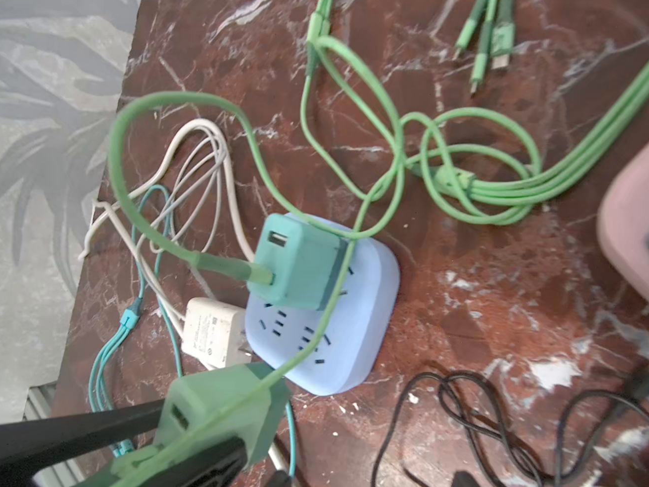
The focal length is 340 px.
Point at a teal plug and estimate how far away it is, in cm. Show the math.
Position in the image: (301, 251)
Endpoints: (284, 306), (308, 224)
Size in pixels = sqrt((308 - 284)^2 + (306 - 224)^2) = 85 px
Actual size ≈ 4.0 cm
Depth = focal length * actual size / size in pixels = 340 * 4.0 / 85 = 16.0 cm
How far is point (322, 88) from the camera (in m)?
0.257
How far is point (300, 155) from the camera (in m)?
0.264
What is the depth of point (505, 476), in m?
0.178
